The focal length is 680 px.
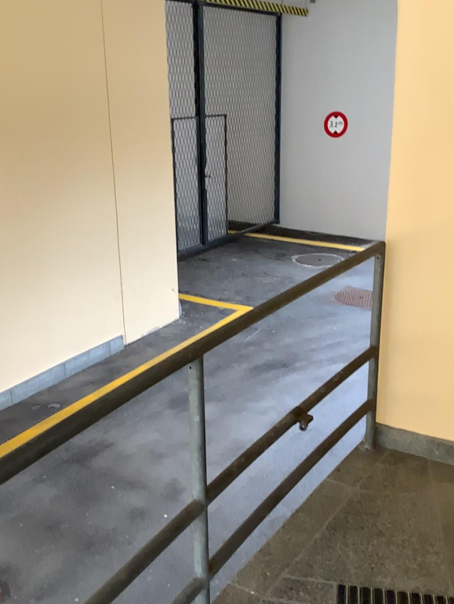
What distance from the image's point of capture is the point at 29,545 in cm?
383

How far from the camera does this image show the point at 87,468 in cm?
462

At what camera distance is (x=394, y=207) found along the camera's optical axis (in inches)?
111

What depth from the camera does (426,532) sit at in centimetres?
248

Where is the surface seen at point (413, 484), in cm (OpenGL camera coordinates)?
(76, -74, -279)

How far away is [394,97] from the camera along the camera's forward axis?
269cm

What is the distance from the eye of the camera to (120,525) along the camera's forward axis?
395 cm

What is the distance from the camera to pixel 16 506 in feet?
13.8

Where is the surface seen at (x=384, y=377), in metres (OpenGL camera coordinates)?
(0.70, -0.34, -3.04)

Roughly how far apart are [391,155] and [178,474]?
8.79ft

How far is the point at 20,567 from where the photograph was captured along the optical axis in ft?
11.9

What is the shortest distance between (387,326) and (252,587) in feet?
4.10

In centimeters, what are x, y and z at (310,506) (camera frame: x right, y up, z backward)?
(32, -79, -263)

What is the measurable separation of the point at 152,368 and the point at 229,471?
0.49 meters

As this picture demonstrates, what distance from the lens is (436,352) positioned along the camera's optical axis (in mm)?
2887
